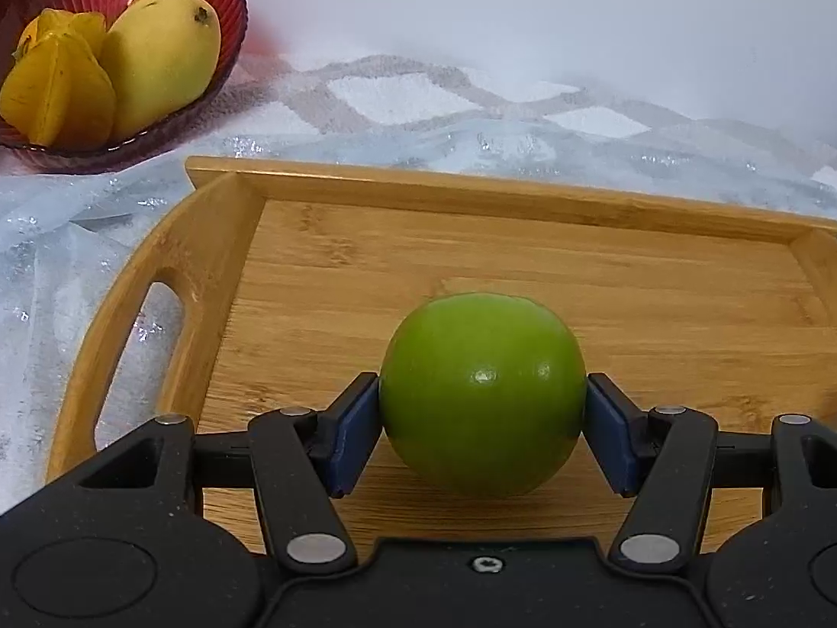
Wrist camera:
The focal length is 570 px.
Query: To hold on to the mango for as long as possible while panning, which way should the camera go, right or left?
Result: Left
Query: To pass between the green apple and the starfruit without going around either, which side of the starfruit should the fingers skim past, right or left?
Result: Right
Query: To push the mango off the nearer of the photo's left and right edges, which side of it do I poke, left or right?
Result: Right
Query: A vertical line sweeps across the photo from right to left. Which does it reach last, the starfruit or the green apple?
Result: The starfruit
Query: If you swept your eyes down from the top edge of the picture, which of the green apple or the starfruit would you come to first?
Result: The starfruit
